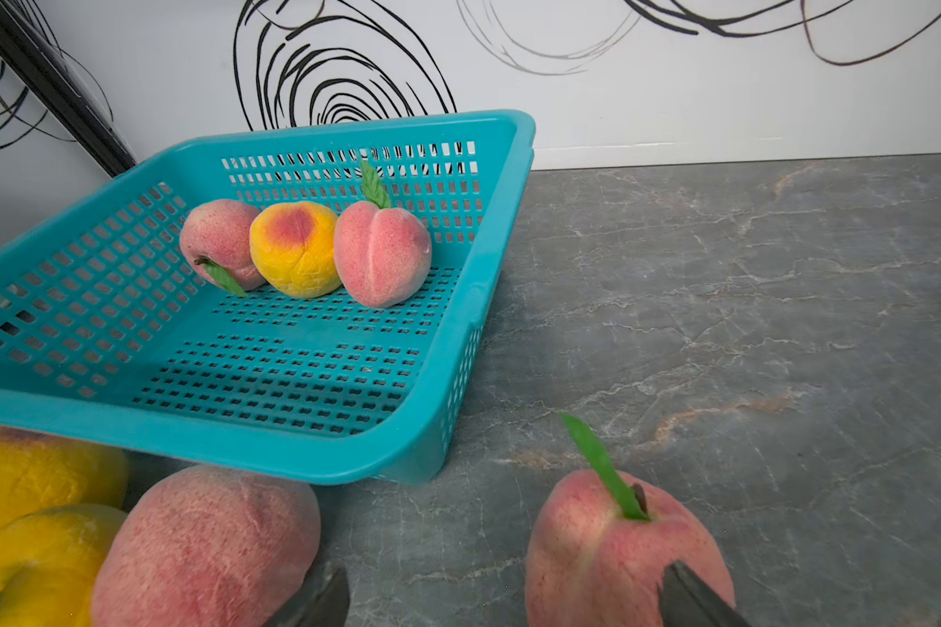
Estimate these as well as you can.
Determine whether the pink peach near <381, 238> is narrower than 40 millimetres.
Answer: No.
